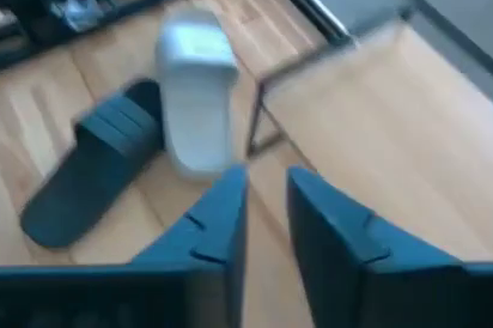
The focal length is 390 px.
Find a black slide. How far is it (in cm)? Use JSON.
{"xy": [119, 132], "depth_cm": 46.0}
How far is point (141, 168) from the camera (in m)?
0.487
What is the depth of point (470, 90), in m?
0.403
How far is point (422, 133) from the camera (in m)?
0.374
